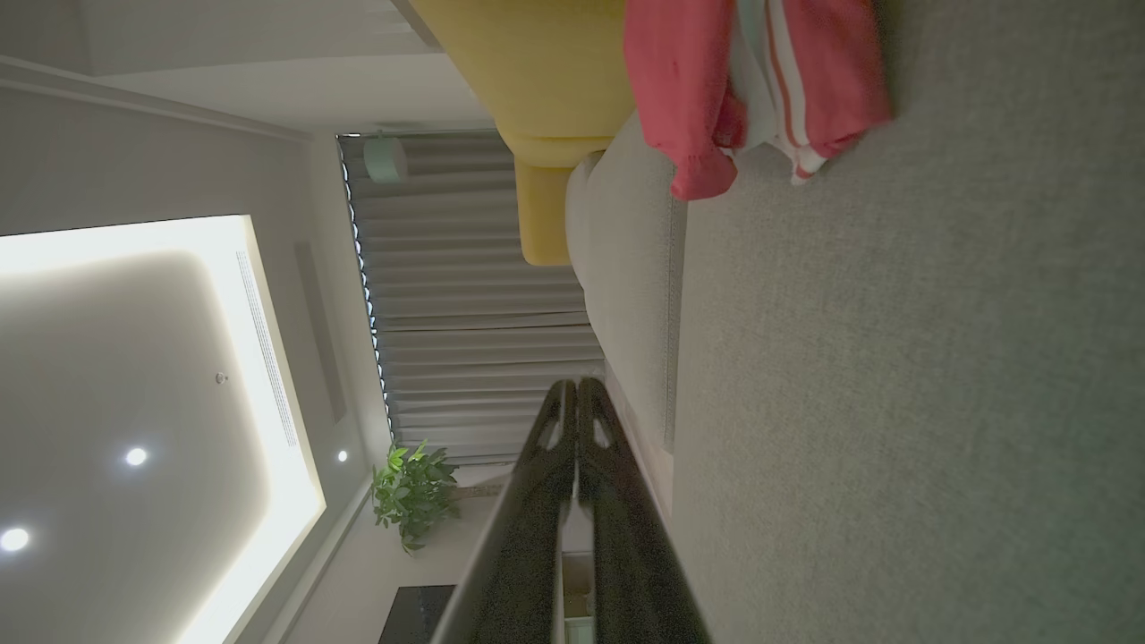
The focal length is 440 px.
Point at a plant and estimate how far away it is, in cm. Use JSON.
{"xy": [415, 484], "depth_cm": 333.8}
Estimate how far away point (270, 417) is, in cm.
288.1
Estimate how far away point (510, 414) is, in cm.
408.8
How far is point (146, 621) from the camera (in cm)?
172.8
